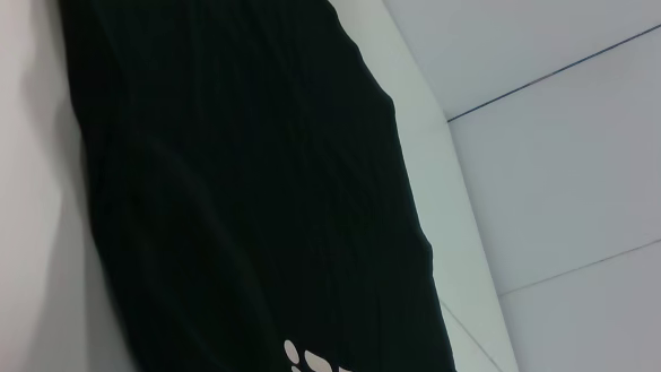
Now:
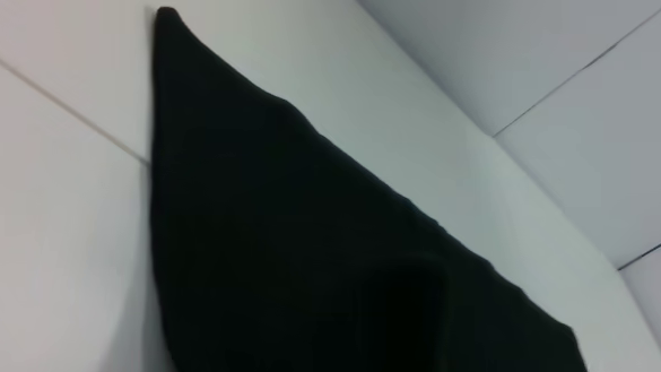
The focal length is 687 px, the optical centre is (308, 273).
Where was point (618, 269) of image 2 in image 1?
[448, 121]
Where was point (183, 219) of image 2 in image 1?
out of view
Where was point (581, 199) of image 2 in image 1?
[428, 43]
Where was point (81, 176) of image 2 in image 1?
out of view
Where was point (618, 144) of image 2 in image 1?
out of view
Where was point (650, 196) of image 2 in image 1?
[487, 52]
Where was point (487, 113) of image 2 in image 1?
out of view
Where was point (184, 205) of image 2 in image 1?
out of view
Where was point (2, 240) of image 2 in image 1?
out of view
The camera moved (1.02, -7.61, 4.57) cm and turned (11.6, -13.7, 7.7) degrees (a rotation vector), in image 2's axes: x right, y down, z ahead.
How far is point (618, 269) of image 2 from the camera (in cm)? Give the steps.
Same point in image 1: (448, 121)
Lens distortion: small
Corrected for the turn = (448, 121) rotated by (-11.6, 13.7, -7.7) degrees = (611, 227)
Disparity in y = 227 - 269 = -42 px
Pixels from centre = 227 - 273 = -46 px
Depth = (focal length · move down - pixels from centre · move ahead) / disparity = (687 · (-7.61) - (-46) · 4.57) / (-42) = (-5228.07 - (-210.22)) / (-42) = -5017.85 / (-42) = 119.5 cm
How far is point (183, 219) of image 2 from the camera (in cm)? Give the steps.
Same point in image 1: out of view, so can't triangulate
Depth by eye ≈ 31.3 cm
